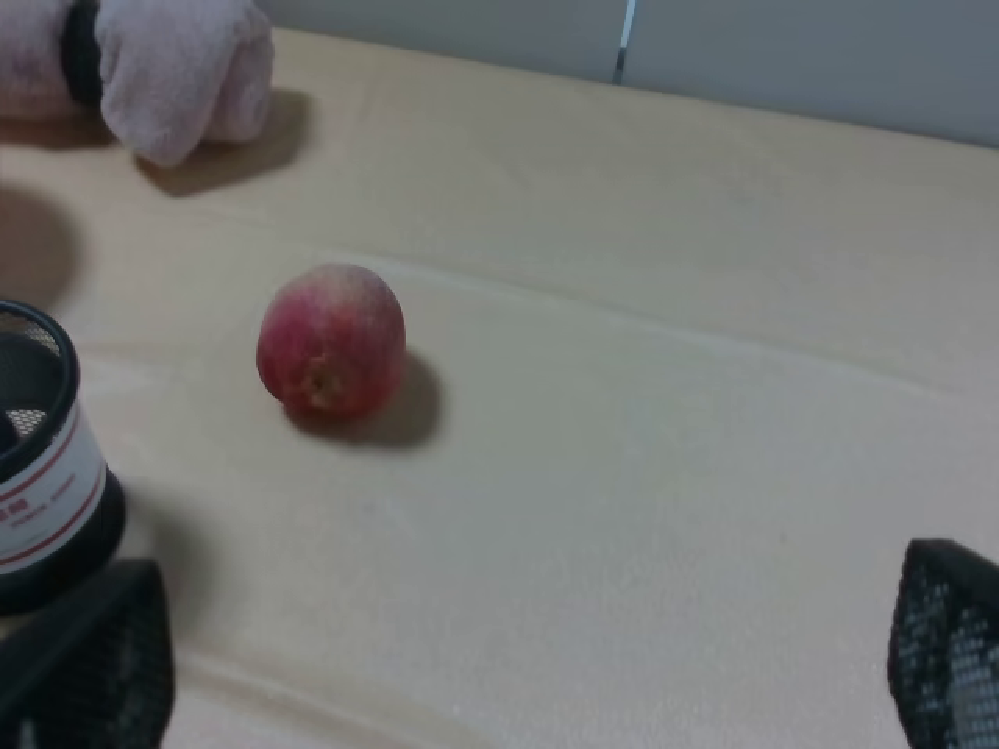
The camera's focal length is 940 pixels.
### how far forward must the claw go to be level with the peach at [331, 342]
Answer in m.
Roughly 0.292 m.

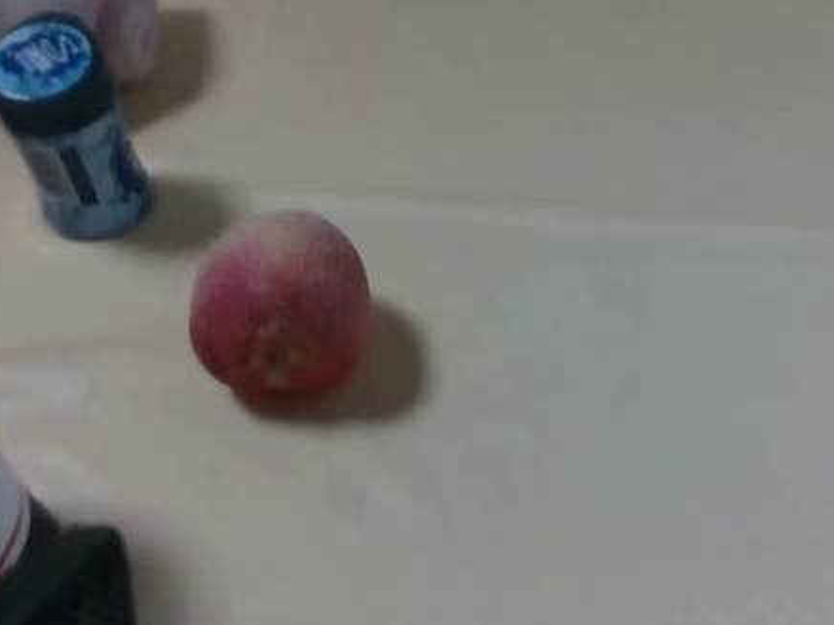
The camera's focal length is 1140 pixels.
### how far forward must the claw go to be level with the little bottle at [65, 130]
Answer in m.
Roughly 0.359 m.

